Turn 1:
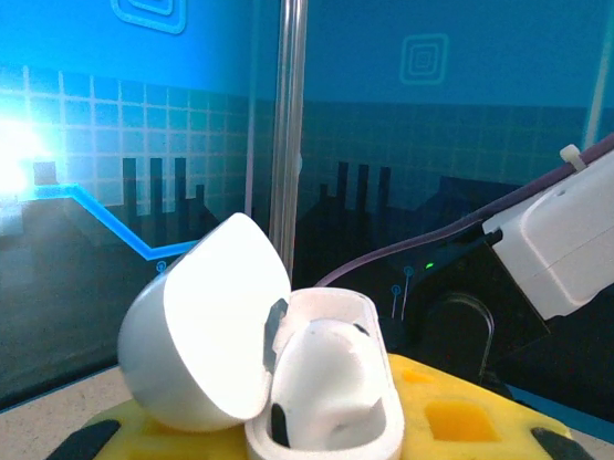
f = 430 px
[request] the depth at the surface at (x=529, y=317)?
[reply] 213 millimetres.
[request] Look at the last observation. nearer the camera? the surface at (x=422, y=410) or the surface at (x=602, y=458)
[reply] The surface at (x=422, y=410).
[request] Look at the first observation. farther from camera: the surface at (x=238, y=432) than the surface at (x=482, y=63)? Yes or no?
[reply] No.
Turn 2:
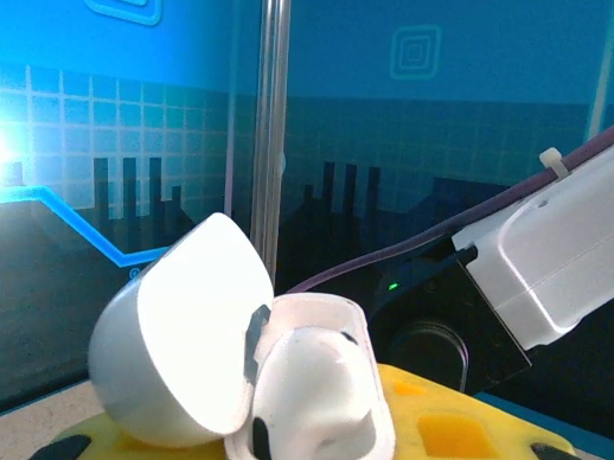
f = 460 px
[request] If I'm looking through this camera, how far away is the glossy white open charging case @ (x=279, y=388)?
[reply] 68 millimetres.
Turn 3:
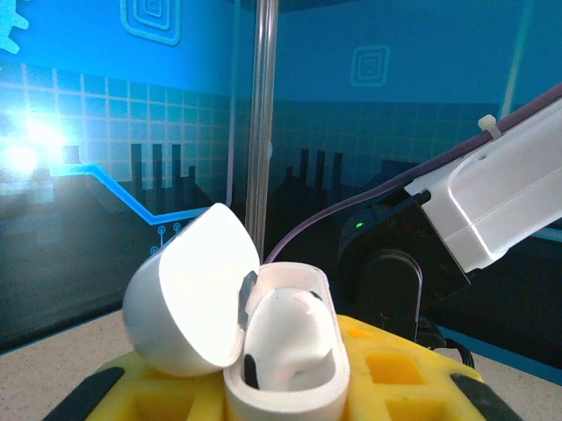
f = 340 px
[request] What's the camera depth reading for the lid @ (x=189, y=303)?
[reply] 61 millimetres.
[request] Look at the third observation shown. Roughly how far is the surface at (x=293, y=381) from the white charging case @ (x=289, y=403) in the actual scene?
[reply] 10 millimetres.
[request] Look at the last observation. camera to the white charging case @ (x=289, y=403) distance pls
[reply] 54 millimetres.
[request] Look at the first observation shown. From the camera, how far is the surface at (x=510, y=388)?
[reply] 639 millimetres.
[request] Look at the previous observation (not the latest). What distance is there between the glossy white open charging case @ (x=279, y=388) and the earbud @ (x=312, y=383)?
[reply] 5 millimetres.
